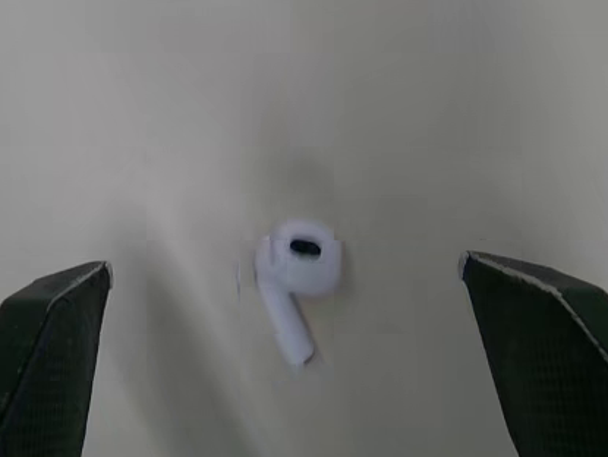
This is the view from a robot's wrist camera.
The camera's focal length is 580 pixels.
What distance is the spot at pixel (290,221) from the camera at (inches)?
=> roughly 5.0 inches
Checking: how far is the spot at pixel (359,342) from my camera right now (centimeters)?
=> roughly 13.4 centimeters
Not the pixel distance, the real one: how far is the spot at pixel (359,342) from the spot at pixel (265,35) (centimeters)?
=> roughly 7.0 centimeters
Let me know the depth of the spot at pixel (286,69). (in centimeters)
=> roughly 12.0 centimeters
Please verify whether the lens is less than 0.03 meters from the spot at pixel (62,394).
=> no
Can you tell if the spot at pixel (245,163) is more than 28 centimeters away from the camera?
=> no
